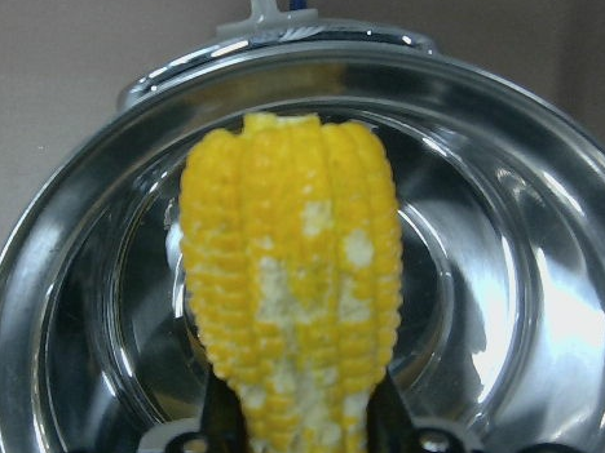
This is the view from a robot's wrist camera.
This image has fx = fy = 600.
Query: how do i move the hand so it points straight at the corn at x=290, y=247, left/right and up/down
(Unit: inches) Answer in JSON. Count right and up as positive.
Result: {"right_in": -0.2, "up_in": 1.9}
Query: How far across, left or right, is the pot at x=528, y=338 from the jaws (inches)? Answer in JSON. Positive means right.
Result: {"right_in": 4.3}
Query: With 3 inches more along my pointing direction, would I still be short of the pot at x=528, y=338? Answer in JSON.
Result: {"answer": true}
